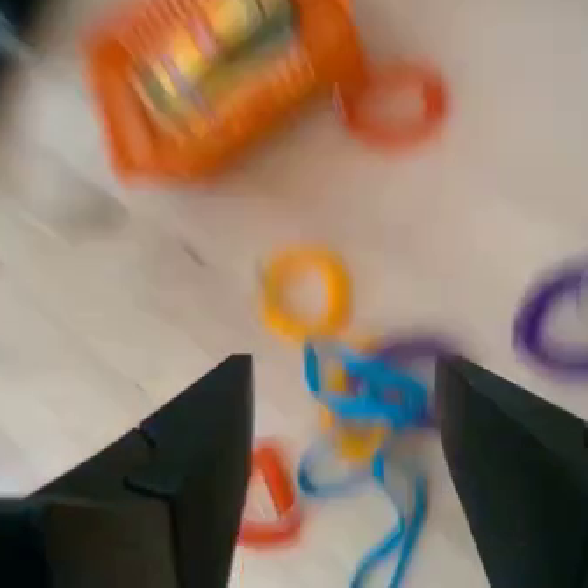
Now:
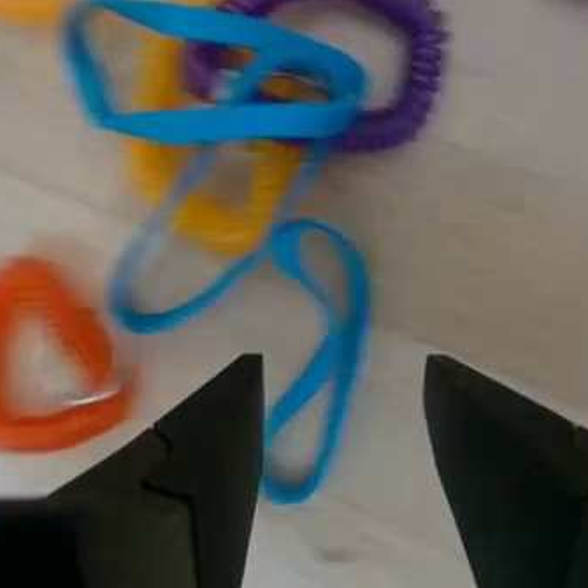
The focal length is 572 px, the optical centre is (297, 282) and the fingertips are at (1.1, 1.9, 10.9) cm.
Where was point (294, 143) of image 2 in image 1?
[390, 419]
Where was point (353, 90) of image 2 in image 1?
[420, 400]
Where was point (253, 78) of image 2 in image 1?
[376, 389]
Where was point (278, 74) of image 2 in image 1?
[386, 389]
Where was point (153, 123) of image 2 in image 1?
[332, 400]
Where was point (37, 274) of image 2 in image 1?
[267, 451]
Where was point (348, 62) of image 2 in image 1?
[418, 387]
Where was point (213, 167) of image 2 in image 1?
[355, 422]
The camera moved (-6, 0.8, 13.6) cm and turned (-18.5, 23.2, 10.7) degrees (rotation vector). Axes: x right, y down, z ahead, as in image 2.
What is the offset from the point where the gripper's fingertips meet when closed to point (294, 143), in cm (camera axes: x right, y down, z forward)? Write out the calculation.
Same point in image 1: (390, 419)
Lens distortion: small
Corrected for the turn = (390, 419) rotated by (18.5, -23.2, -10.7) degrees = (161, 233)
Parallax in x = 161 - 294 = -133 px
Pixels from centre = 161 - 297 = -136 px
Depth = (focal length · move right - pixels from centre · move ahead) / parallax = (572 · (-6) - (-136) · 13.6) / (-133) = (-3432 - (-1849.6)) / (-133) = -1582.4 / (-133) = 11.9 cm
Right of the camera = (x - centre x) · depth / focal length = (294 - 297) · 11.9 / 572 = -0.1 cm
Down from the camera = (y - centre y) · depth / focal length = (143 - 282) · 11.9 / 572 = -2.9 cm
From the fingertips = (right, down, depth) - fingertips = (-0.1, -2.9, 11.9) - (1.1, 1.9, 10.9) = (-1.2, -4.8, 1.0) cm
Between the fingers? no
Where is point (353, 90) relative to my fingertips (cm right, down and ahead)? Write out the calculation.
Same point in image 1: (420, 400)
Lens distortion: small
Corrected for the turn = (420, 400) rotated by (18.5, -23.2, -10.7) degrees = (186, 209)
Parallax in x = 186 - 353 = -167 px
Pixels from centre = 186 - 297 = -111 px
Depth = (focal length · move right - pixels from centre · move ahead) / parallax = (572 · (-6) - (-111) · 13.6) / (-167) = (-3432 - (-1509.6)) / (-167) = -1922.4 / (-167) = 11.5 cm
Right of the camera = (x - centre x) · depth / focal length = (353 - 297) · 11.5 / 572 = 1.1 cm
Down from the camera = (y - centre y) · depth / focal length = (90 - 282) · 11.5 / 572 = -3.9 cm
From the fingertips = (right, down, depth) - fingertips = (1.1, -3.9, 11.5) - (1.1, 1.9, 10.9) = (0.0, -5.8, 0.6) cm
Between the fingers? no
